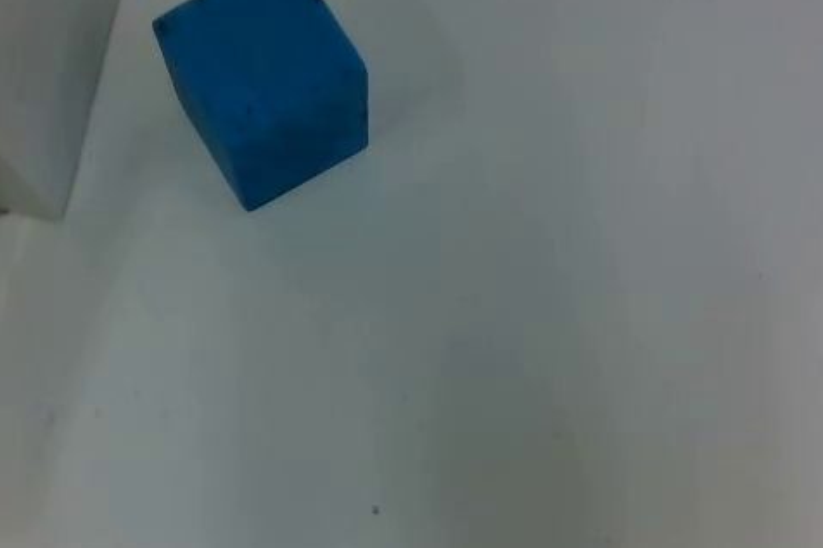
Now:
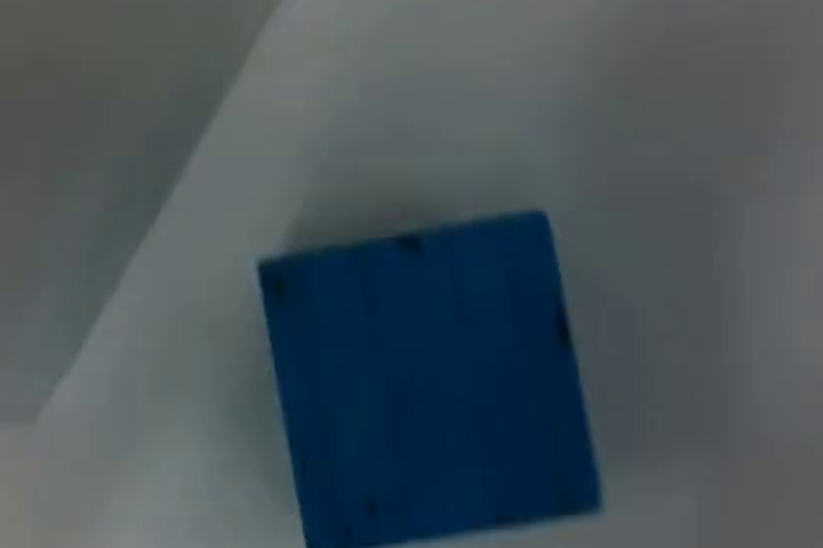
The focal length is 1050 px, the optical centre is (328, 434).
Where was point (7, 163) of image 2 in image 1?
out of view
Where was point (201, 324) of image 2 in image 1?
[141, 132]
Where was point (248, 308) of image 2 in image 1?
[164, 114]
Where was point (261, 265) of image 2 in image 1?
[154, 22]
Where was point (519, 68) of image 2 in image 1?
out of view
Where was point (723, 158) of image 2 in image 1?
out of view
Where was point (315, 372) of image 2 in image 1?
[196, 59]
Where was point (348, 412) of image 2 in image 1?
[220, 71]
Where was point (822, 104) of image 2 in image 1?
out of view
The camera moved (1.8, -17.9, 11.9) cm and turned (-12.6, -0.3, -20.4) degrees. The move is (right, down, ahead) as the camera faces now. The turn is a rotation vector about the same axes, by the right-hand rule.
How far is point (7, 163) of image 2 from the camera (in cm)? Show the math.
In image 1: out of view, so can't triangulate
Depth ≈ 14.9 cm
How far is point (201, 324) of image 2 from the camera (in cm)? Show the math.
In image 1: (141, 132)
Lens distortion: small
Corrected for the turn = (141, 132) rotated by (12.6, 0.3, 20.4) degrees = (300, -187)
Shift in y = -187 − 324 = -511 px
Pixels from centre = -187 − 434 = -621 px
Depth = (focal length × move down − pixels from centre × move ahead) / shift = (1050 × (-17.9) − (-621) × 11.9) / (-511) = (-18795 − (-7389.9)) / (-511) = -11405.1 / (-511) = 22.3 cm
